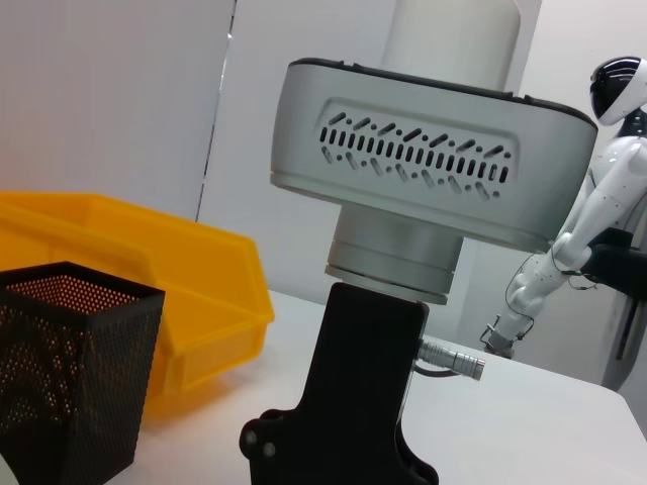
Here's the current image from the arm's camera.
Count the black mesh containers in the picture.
one

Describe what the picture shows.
A grey and black robot gripper is held over a white table with a yellow plastic bin and a black mesh container on the left, and a white robot with a black face stands in the background on the right.

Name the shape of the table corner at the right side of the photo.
rounded

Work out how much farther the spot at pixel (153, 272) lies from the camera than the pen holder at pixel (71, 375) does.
10.5 centimeters farther.

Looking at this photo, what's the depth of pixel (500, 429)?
About 55.0 centimeters.

